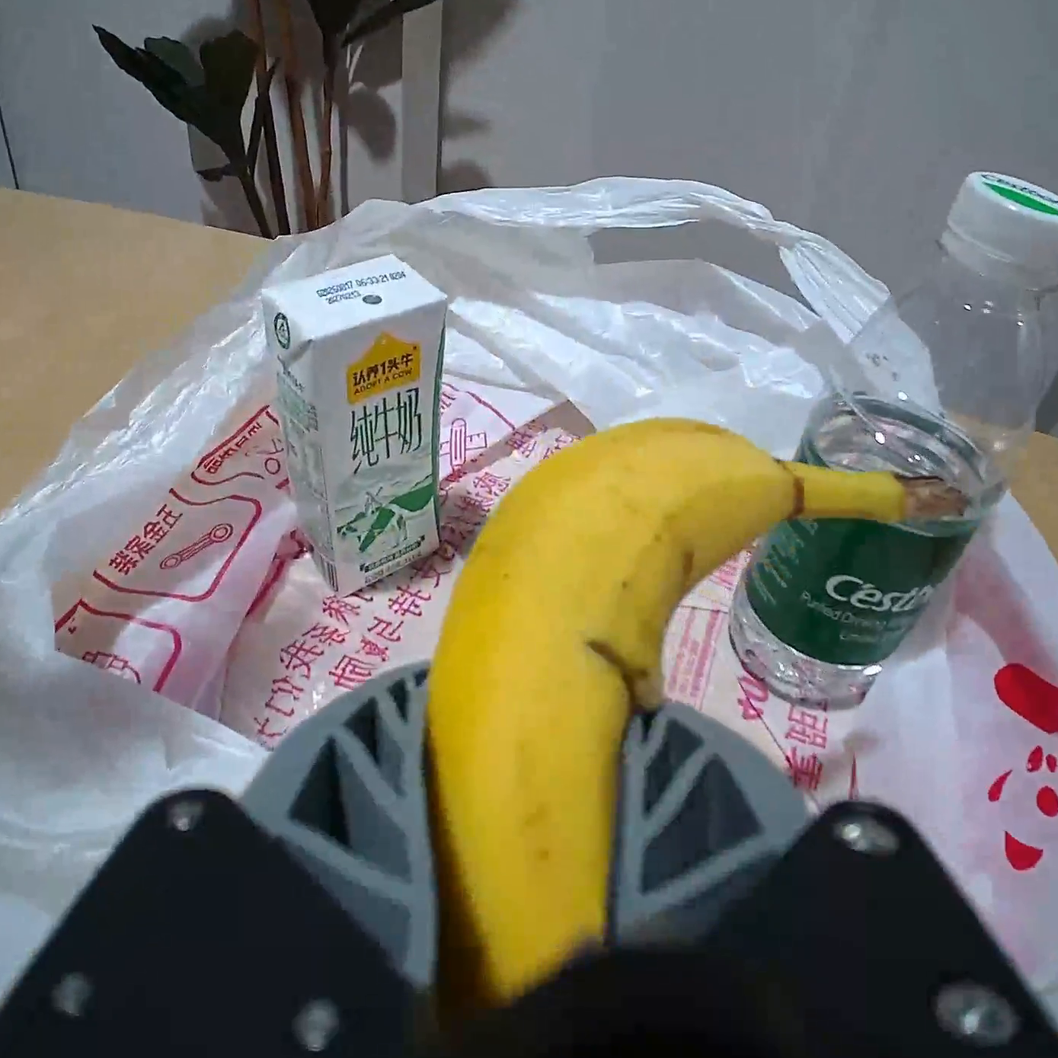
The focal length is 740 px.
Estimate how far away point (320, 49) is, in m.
1.269
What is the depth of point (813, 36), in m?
1.242
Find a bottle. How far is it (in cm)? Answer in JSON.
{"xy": [906, 446], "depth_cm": 19.5}
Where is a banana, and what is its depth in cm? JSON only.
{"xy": [564, 614], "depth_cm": 10.2}
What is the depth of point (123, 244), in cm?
49.9
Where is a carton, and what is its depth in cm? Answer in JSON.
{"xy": [359, 434], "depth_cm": 24.4}
